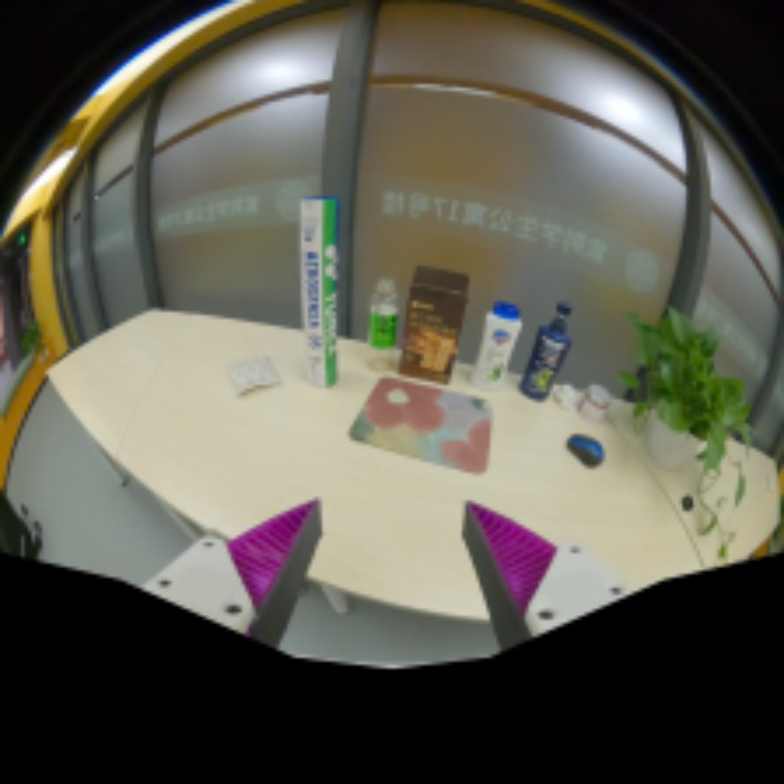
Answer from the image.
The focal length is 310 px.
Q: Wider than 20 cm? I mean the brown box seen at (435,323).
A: No.
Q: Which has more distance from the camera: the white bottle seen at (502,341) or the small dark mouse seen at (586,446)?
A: I'd go with the white bottle.
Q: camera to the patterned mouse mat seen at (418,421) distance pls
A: That's 58.8 cm.
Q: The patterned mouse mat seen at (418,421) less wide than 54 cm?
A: Yes.
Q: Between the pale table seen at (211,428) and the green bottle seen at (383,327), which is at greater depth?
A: The green bottle, I'd say.
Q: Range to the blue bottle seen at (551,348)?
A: That's 58.8 cm.
